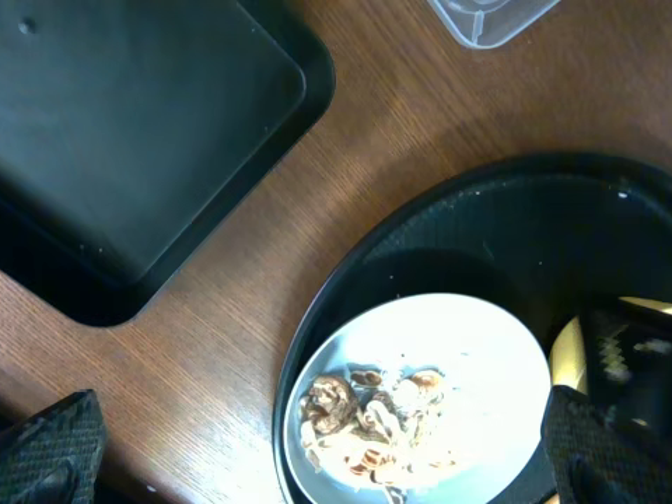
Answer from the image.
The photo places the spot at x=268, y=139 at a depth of 256 mm.
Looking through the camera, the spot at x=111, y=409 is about 290 mm away.
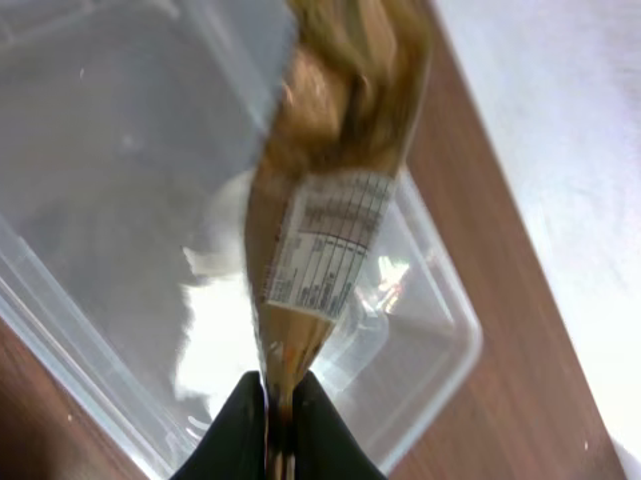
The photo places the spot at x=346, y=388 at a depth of 345 mm.
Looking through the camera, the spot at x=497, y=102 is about 407 mm away.
